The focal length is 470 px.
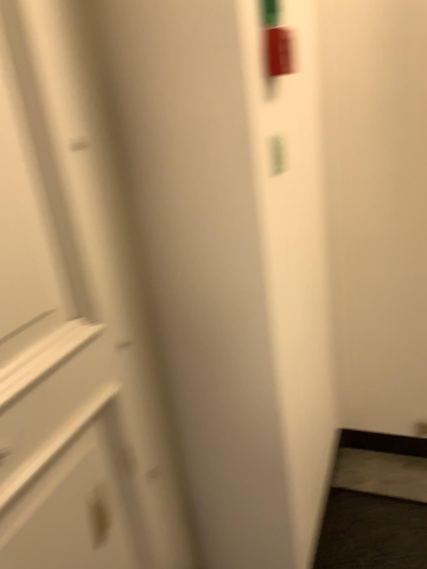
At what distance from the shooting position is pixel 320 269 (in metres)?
1.53

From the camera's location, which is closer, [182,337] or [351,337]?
[182,337]

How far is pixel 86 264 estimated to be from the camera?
881mm

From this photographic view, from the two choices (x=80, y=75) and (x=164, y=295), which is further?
(x=164, y=295)

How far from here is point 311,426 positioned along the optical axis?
1390mm

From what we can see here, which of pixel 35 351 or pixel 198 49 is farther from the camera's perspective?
pixel 198 49

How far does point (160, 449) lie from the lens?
1.12 metres

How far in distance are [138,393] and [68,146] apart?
1.77 ft

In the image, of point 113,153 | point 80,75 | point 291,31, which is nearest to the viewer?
point 80,75

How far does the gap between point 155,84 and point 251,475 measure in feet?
3.24

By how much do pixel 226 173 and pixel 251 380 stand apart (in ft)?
1.63

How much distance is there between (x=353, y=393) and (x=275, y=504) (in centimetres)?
77

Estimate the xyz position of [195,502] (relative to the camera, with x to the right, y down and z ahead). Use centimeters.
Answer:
(-5, 65, 137)

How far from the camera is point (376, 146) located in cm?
154

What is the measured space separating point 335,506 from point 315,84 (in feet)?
4.73

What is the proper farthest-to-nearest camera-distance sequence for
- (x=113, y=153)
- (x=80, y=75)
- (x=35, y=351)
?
(x=113, y=153), (x=80, y=75), (x=35, y=351)

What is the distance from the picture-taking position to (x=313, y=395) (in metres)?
1.41

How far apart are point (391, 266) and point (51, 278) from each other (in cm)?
126

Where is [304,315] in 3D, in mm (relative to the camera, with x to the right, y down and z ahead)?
(253, 102, 1289)

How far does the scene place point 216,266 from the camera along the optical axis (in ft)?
3.44

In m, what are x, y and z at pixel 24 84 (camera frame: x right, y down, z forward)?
(-0.30, -0.31, 0.75)

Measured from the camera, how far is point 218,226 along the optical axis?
3.36 feet

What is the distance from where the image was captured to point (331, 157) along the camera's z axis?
1613 mm
